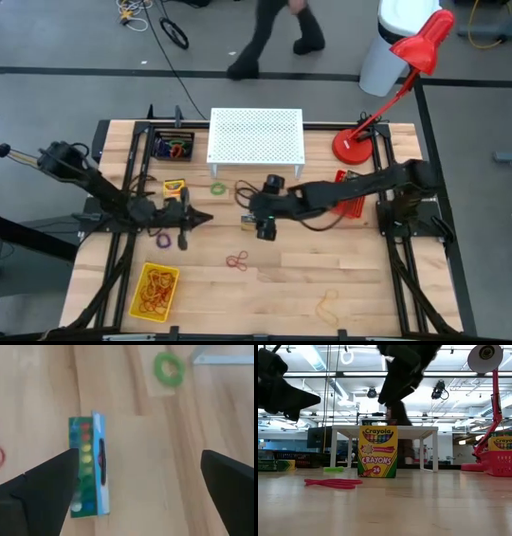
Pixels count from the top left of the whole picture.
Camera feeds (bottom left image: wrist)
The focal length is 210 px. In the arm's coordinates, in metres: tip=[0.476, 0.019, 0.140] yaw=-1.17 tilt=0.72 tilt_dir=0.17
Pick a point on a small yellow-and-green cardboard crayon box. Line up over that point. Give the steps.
Small yellow-and-green cardboard crayon box: at (89, 466)
Where the gripper would land: (108, 478)
Error right in the image ≈ -0.027 m
Error up in the image ≈ 0.001 m
Image right, in the arm's axes = (cos(yaw), sin(yaw)) = (cos(-1.17), sin(-1.17)) = (0.390, -0.921)
Image up, in the arm's axes = (-sin(yaw), cos(yaw)) = (0.921, 0.390)
Move = error right × image right + error up × image up = -0.027 × (0.390, -0.921) + 0.001 × (0.921, 0.390) = (-0.010, 0.025) m
Goal = tip + move = (0.476, 0.019) + (-0.010, 0.025) = (0.466, 0.044) m
Distance to move = √((-0.010)² + 0.025²) = 0.027 m
Lined up before moving (within 0.02 m)? 0.027 ≥ 0.02, so no
